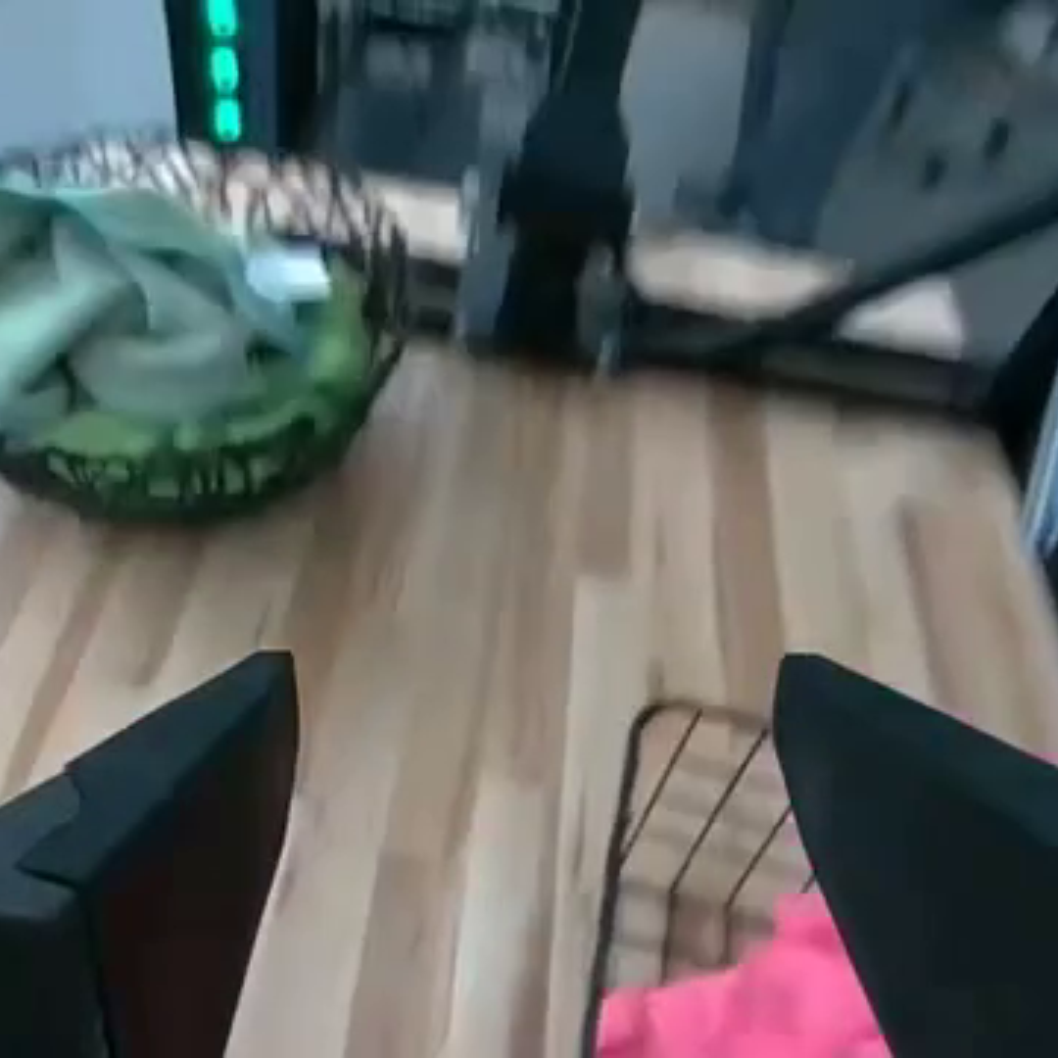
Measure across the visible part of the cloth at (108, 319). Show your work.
Physical size: about 11.9 cm
Edges: (94, 189), (119, 414)
Size in the image = sqrt((119 - 94)^2 + (414 - 189)^2) = 226 px
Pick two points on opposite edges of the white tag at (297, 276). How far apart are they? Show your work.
Physical size: about 4.8 cm
Edges: (248, 276), (330, 276)
Size in the image = 330 - 248 = 82 px
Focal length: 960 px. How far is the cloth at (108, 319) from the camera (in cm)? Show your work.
Distance from the camera = focal length * physical size / size in the image = 960 * 11.9 / 226 = 50.5 cm
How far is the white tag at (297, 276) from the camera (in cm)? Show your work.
Distance from the camera = focal length * physical size / size in the image = 960 * 4.8 / 82 = 56.2 cm
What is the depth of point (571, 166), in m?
0.61
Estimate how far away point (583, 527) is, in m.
0.62
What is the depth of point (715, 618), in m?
0.59
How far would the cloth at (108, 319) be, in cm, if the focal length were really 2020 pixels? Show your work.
Distance from the camera = focal length * physical size / size in the image = 2020 * 11.9 / 226 = 106.4 cm
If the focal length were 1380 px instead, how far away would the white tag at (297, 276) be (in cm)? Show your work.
Distance from the camera = focal length * physical size / size in the image = 1380 * 4.8 / 82 = 80.8 cm
